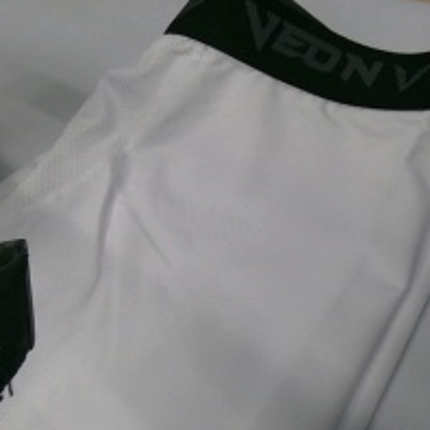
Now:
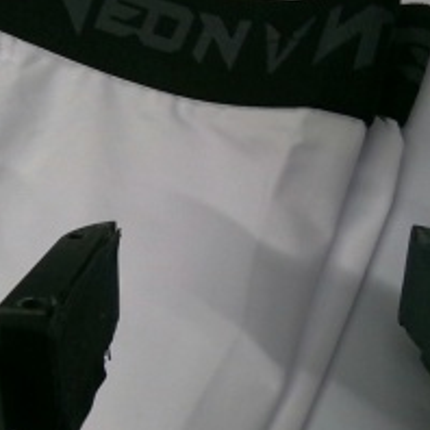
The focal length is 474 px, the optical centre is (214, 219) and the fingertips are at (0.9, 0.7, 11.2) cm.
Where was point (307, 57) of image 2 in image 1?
out of view
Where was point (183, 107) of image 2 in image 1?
[331, 107]
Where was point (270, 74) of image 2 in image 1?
[401, 91]
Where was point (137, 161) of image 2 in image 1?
[285, 143]
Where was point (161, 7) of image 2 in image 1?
[320, 44]
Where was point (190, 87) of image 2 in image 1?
[338, 95]
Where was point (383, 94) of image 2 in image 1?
out of view
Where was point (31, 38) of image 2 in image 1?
[222, 47]
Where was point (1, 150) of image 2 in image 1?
[173, 122]
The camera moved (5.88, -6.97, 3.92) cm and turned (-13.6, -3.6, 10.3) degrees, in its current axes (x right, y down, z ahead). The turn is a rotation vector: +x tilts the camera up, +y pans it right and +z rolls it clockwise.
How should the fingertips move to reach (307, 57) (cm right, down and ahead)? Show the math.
In image 1: out of view, so can't triangulate
Depth ≈ 12.4 cm
Right of the camera = (x − centre x) × depth / focal length = (307 − 214) × 12.4 / 474 = 2.4 cm
Down from the camera = (y − centre y) × depth / focal length = (57 − 219) × 12.4 / 474 = -4.2 cm
Offset = (right, down, depth) − fingertips = (2.4, -4.2, 12.4) − (0.9, 0.7, 11.2) = (1.5, -4.9, 1.2) cm
Between the fingers? no
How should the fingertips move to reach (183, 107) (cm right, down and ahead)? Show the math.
In image 1: (331, 107)
Lens distortion: small
With the camera's turn undone = (331, 107) rotated by (13.6, 3.6, -10.3) degrees = (341, -49)
Shift in x = 341 − 183 = 158 px
Pixels from centre = 341 − 214 = 127 px
Depth = (focal length × move right − pixels from centre × move ahead) / shift = (474 × 5.88 − 127 × 3.92) / 158 = (2787.12 − 497.84) / 158 = 2289.28 / 158 = 14.5 cm
Right of the camera = (x − centre x) × depth / focal length = (183 − 214) × 14.5 / 474 = -0.9 cm
Down from the camera = (y − centre y) × depth / focal length = (107 − 219) × 14.5 / 474 = -3.4 cm
Offset = (right, down, depth) − fingertips = (-0.9, -3.4, 14.5) − (0.9, 0.7, 11.2) = (-1.8, -4.1, 3.3) cm
Between the fingers? no
